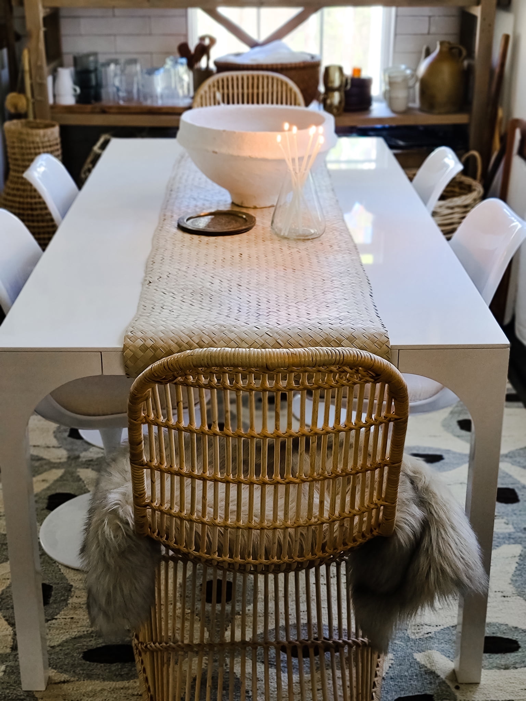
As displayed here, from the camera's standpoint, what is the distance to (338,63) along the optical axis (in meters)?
4.11

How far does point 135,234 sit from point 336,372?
99 cm

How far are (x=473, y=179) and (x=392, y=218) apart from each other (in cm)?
157

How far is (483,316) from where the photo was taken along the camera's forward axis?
1512 mm

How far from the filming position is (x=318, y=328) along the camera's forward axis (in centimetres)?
144

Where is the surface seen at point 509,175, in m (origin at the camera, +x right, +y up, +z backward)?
(0.97, 0.69, -3.14)

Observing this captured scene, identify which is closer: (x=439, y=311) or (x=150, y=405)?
(x=150, y=405)

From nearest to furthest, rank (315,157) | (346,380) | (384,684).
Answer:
(346,380) → (384,684) → (315,157)

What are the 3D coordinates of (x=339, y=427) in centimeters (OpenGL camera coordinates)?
(11, -11, -115)

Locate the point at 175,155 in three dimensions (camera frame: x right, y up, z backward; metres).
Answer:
(-0.29, 0.65, -2.66)

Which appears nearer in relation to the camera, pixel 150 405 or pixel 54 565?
pixel 150 405

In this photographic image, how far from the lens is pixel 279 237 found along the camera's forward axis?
191cm

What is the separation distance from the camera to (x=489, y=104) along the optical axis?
3.46 meters

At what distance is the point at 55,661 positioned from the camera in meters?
1.71

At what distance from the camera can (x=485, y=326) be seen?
4.81 ft

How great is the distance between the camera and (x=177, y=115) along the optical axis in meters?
3.64

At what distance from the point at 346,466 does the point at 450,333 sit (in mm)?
384

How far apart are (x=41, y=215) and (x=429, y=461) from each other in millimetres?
2003

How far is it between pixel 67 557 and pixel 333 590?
0.67 m

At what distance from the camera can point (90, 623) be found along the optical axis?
4.59 feet

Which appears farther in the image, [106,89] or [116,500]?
[106,89]

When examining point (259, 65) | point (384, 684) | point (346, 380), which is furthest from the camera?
point (259, 65)

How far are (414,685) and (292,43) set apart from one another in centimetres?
331
